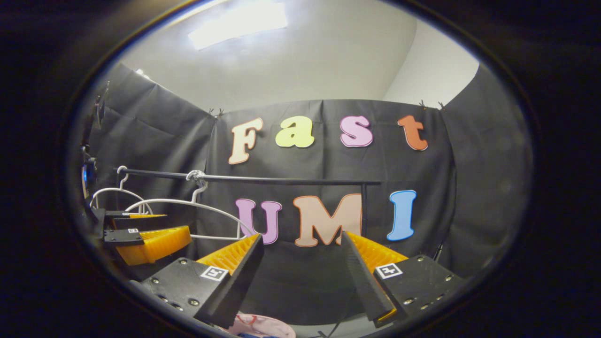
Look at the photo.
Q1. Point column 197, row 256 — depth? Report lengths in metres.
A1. 0.704 metres

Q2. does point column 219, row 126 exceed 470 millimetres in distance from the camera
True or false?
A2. true

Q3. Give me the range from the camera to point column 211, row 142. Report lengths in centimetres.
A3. 102.3 centimetres

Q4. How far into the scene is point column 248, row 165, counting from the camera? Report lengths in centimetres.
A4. 87.2 centimetres

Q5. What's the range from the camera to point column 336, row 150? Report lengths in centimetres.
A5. 78.3 centimetres

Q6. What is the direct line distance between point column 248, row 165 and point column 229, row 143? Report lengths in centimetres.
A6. 28.9 centimetres

